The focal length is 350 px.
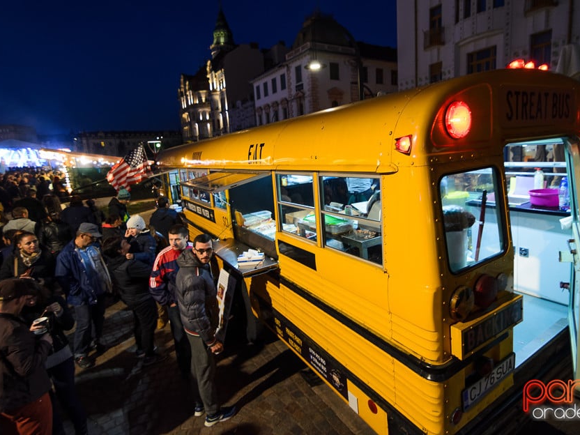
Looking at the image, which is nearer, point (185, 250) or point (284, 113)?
point (185, 250)

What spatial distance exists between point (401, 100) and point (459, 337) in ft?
4.99

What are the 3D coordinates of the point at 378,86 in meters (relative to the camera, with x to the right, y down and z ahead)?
(9.29, -13.64, 36.05)

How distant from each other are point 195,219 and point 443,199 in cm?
578

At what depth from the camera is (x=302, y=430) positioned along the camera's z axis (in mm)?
3330

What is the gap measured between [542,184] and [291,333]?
3.57 meters

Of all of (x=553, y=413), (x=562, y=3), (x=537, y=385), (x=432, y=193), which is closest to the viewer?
(x=432, y=193)

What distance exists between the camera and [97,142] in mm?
77448

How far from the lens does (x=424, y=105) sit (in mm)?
1995

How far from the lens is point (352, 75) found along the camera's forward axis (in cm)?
3430

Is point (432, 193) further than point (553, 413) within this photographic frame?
No

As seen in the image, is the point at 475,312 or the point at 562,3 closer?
the point at 475,312

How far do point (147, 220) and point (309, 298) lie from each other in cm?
1160

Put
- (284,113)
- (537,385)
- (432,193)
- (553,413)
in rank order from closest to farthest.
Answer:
(432,193)
(537,385)
(553,413)
(284,113)

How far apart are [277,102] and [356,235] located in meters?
37.8

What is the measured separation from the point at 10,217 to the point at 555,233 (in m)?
15.8

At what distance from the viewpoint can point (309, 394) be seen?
12.6ft

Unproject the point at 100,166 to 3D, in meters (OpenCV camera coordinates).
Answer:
(-13.61, -3.65, 25.75)

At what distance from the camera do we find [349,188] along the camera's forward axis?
4430 millimetres

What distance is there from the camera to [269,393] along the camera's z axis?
3.92 m

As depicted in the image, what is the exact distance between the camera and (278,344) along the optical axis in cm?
489

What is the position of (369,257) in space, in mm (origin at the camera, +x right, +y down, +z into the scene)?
(670, 335, 2895)

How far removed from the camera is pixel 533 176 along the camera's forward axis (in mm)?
4436
